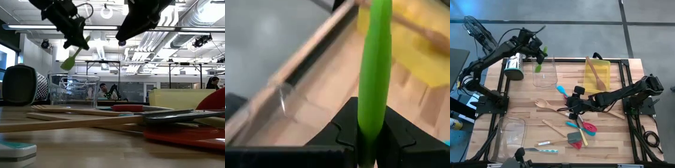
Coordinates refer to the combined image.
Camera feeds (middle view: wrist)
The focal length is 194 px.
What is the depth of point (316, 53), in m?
0.41
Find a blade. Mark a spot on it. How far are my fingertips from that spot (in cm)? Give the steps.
Where the fingertips would meet: pixel (364, 110), depth ≈ 11.0 cm
Blade: pixel (375, 44), depth ≈ 6.5 cm
Ahead = object depth − fingertip depth = 6.5 − 11.0 = -4.5 cm
Right of the fingertips ≈ 0.0 cm
Down from the fingertips ≈ -3.0 cm
Distance = √(ahead² + right² + down²) = √((-4.5)² + 0.0² + (-3.0)²) = 5.4 cm
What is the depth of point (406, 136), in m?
0.07
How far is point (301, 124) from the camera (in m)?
0.34
